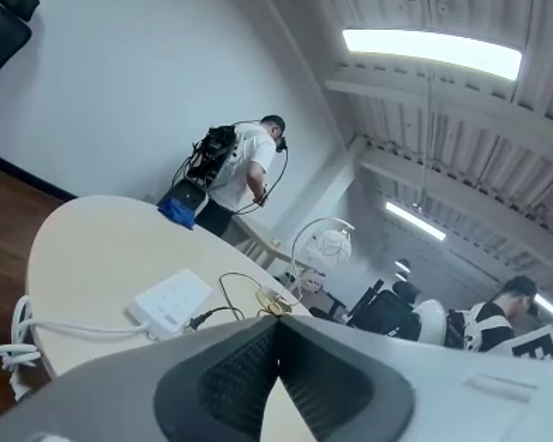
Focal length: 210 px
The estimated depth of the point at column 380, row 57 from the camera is 1677 millimeters.
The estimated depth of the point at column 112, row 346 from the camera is 212 millimeters.
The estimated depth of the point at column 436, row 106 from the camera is 1464 millimeters.
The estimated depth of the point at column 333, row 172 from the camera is 3070 millimeters.
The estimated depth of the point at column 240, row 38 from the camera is 1473 millimeters.
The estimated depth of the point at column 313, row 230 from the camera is 3372 millimeters.
